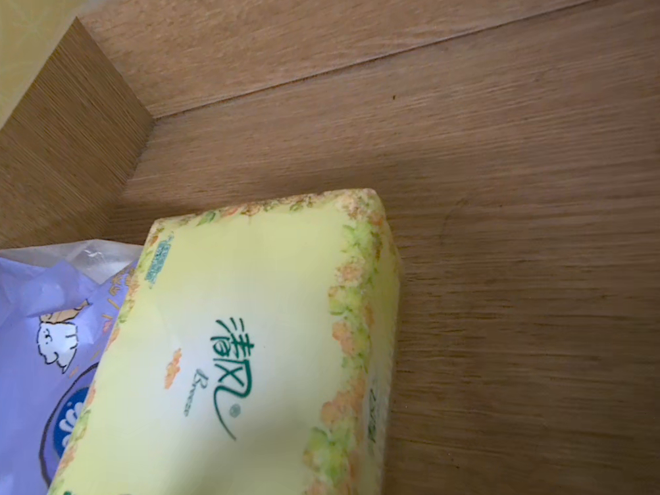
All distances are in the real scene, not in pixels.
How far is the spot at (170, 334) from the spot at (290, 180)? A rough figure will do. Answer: 0.12 m.
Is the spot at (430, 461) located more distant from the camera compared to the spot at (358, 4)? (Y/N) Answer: N.
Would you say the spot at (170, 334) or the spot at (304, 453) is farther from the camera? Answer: The spot at (170, 334).
